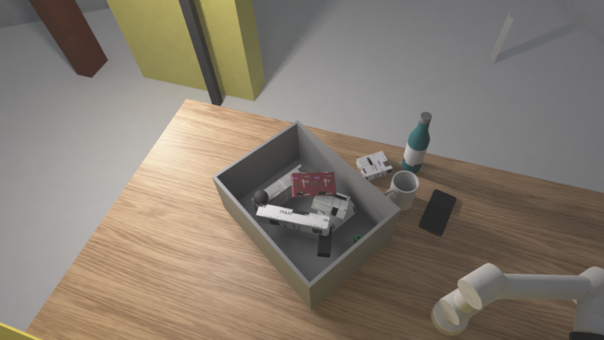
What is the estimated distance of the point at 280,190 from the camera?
112.1cm

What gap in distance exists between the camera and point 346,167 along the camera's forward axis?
1.067 metres

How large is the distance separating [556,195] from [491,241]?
0.881 ft

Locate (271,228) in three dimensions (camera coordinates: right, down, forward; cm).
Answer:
(-8.9, 16.9, 114.9)

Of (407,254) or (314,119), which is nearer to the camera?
(407,254)

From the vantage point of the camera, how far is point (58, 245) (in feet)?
7.134

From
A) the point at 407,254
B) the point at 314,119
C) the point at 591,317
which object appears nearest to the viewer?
the point at 591,317

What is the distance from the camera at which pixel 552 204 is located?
1.157 m

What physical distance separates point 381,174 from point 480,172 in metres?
0.309

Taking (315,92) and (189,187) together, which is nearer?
(189,187)

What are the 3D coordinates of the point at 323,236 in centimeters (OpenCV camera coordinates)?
(5.8, 17.5, 104.2)

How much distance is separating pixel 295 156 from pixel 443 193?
1.532 feet

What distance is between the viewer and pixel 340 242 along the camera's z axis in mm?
1114

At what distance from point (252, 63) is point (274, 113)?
0.358 metres

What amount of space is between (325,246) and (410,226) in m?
0.275

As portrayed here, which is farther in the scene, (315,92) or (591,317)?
(315,92)

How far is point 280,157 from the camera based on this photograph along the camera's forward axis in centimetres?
121.1

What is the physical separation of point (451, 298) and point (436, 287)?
16.0cm

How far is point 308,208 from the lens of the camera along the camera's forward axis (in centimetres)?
118.2

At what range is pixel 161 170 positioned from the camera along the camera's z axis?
1291 millimetres

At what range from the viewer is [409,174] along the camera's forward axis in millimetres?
1125

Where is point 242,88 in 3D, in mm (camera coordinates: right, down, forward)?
(-403, -554, 2676)

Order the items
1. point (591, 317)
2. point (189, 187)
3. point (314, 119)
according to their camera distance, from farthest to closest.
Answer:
point (314, 119), point (189, 187), point (591, 317)
